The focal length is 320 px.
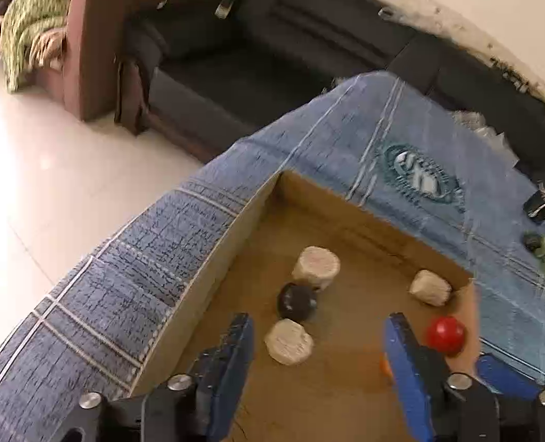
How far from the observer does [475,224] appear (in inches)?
14.61

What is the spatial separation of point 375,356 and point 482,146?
1.965ft

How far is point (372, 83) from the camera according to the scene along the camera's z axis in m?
0.536

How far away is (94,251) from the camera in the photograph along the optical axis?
203 mm

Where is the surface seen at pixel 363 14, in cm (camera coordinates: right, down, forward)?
(35.1, -89.7, 111.6)

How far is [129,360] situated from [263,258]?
0.120 metres

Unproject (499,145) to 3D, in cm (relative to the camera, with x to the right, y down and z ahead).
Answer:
(74.6, -26.7, 84.5)

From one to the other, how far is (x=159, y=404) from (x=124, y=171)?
1302mm

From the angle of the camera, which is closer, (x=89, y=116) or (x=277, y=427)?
(x=277, y=427)

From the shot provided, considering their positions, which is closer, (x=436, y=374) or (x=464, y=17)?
(x=436, y=374)

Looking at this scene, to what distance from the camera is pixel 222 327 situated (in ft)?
0.627

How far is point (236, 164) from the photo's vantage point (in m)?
0.292

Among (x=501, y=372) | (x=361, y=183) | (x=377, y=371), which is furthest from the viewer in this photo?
(x=361, y=183)

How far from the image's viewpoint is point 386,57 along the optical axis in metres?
1.150

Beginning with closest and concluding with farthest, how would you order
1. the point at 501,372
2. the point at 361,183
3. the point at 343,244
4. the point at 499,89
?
the point at 501,372 → the point at 343,244 → the point at 361,183 → the point at 499,89

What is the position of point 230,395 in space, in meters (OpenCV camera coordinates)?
(-0.013, 0.049, 0.080)

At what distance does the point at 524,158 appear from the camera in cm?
104.8

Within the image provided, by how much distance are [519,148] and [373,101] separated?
1050 mm

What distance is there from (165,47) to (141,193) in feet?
1.852

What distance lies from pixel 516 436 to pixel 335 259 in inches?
7.12

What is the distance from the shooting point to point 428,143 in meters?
0.473

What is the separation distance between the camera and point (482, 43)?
107.2 centimetres

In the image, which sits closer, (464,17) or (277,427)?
(277,427)
